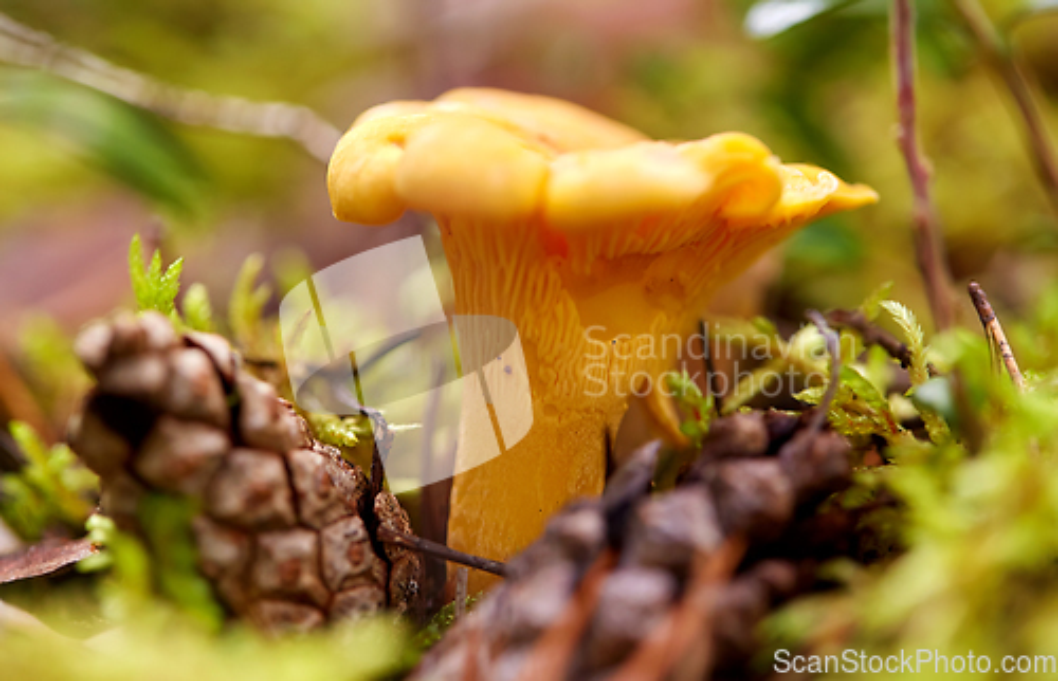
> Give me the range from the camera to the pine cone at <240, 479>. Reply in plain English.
It's about 78 millimetres away.
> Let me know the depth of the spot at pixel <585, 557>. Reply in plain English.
73 millimetres.
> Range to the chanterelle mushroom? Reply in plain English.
96 millimetres.
